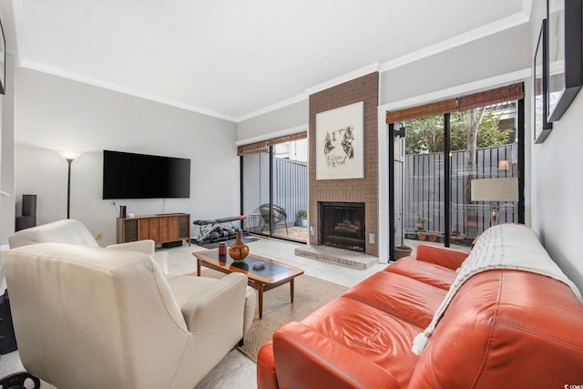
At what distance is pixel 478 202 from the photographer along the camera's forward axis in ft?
10.2

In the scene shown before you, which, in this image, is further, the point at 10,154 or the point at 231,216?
the point at 231,216

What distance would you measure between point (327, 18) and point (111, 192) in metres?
4.17

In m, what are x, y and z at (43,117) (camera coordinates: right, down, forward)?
(-3.67, -1.14, 3.59)

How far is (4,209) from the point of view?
3053mm

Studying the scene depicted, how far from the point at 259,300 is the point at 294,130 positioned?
140 inches

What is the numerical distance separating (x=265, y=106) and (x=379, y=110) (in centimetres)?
255

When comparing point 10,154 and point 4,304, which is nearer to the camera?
point 4,304

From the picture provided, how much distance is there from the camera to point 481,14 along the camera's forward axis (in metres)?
2.55

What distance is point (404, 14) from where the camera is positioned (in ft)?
8.30

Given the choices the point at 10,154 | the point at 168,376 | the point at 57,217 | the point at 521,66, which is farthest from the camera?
the point at 57,217

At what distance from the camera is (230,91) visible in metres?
4.47

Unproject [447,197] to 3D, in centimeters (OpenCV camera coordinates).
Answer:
(206, 4, 321)

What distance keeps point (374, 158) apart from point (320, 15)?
79.0 inches

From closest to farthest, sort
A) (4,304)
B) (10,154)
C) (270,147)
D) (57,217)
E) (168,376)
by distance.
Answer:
(168,376) → (4,304) → (10,154) → (57,217) → (270,147)

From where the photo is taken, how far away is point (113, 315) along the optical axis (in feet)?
2.88

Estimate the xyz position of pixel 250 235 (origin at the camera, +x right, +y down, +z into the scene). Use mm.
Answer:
(-994, 1005, 5961)

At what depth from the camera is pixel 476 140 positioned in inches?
120

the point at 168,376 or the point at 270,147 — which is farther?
the point at 270,147

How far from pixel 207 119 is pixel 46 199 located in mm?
3142

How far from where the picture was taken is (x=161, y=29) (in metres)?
2.75

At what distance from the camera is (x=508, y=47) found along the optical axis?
267cm

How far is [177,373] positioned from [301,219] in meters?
5.46
